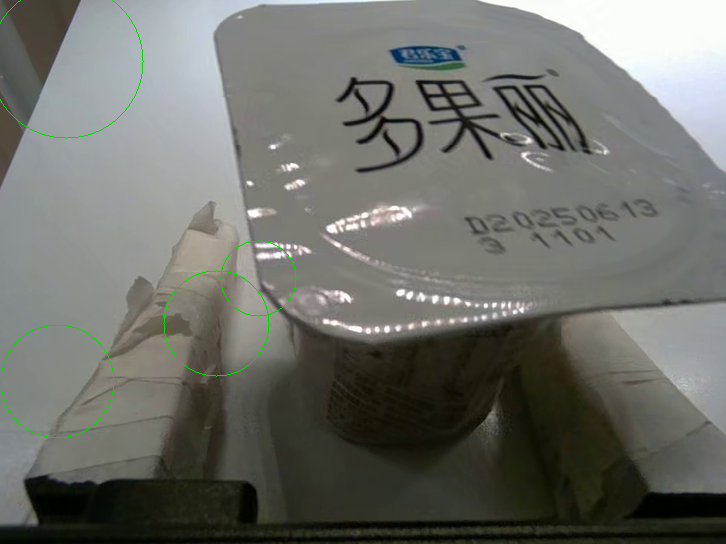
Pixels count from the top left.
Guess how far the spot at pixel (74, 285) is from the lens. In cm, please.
15.5 cm
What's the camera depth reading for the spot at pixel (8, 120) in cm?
58.4 cm
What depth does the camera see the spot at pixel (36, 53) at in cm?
53.5 cm
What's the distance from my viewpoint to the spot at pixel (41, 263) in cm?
16.1 cm
